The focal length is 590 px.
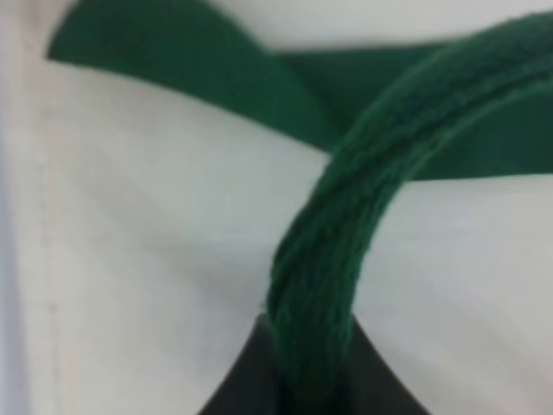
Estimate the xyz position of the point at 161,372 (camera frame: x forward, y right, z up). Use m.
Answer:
(0.204, -0.040, -0.057)

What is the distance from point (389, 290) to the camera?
0.196m

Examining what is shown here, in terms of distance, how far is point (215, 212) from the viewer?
19.0 centimetres

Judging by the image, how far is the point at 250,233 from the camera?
0.629ft

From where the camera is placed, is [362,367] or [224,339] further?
[224,339]

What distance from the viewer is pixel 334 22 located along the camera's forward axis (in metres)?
0.176

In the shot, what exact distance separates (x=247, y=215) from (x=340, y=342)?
0.092 m

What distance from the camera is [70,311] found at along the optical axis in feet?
0.655

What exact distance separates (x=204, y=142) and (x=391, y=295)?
80 mm

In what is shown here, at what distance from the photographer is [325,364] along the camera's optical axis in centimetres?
9.9

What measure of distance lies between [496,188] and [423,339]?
5.7 centimetres

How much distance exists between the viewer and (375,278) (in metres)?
0.195

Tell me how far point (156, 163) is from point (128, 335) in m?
0.060

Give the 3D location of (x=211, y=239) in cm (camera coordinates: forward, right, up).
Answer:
(19.2, -2.1, -1.0)

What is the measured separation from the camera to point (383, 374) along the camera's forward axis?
0.094 meters

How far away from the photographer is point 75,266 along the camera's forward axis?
19.6 centimetres

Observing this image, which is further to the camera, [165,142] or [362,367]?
[165,142]

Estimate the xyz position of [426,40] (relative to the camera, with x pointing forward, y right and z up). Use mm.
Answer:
(177, 45, 50)

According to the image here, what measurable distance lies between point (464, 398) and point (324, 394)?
0.405ft

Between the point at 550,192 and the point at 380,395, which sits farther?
the point at 550,192

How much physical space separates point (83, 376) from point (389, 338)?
10.6cm
